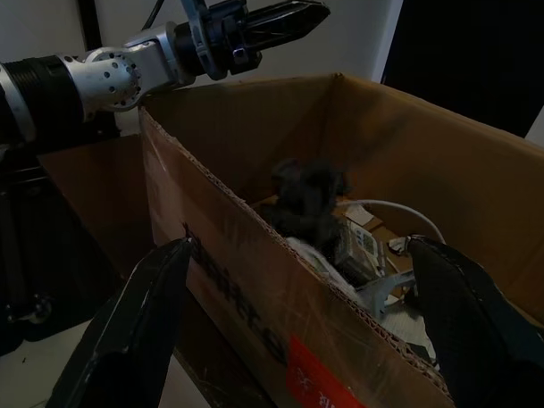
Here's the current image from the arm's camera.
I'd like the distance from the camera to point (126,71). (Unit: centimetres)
31.5

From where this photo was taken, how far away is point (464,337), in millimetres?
79

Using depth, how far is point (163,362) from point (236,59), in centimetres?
29.0

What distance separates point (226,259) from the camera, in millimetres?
264

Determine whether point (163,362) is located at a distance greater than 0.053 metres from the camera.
Yes

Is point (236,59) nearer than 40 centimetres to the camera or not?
Yes

